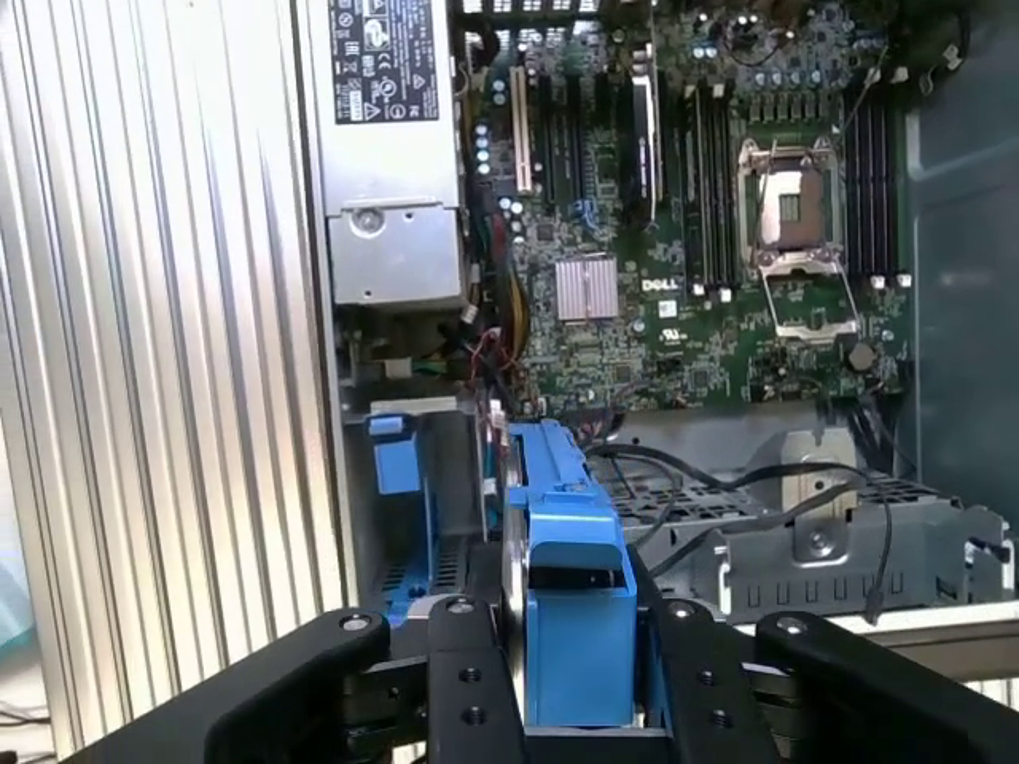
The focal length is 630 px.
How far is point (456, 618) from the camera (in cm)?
11.4
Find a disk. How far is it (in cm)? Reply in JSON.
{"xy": [559, 526], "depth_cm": 12.0}
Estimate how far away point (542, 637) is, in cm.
11.6
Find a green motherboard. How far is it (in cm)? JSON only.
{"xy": [699, 288], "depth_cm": 44.8}
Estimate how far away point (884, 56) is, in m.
0.456
